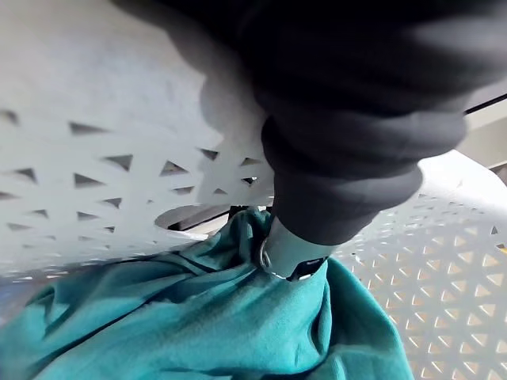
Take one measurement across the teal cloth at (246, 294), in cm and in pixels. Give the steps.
Real span ≈ 16.9 cm
Edge pixels: (39, 294), (369, 294)
Span in pixels = 369 − 39 = 330 px
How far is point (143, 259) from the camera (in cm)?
12.6
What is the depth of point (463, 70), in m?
0.05
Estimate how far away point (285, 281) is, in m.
0.10
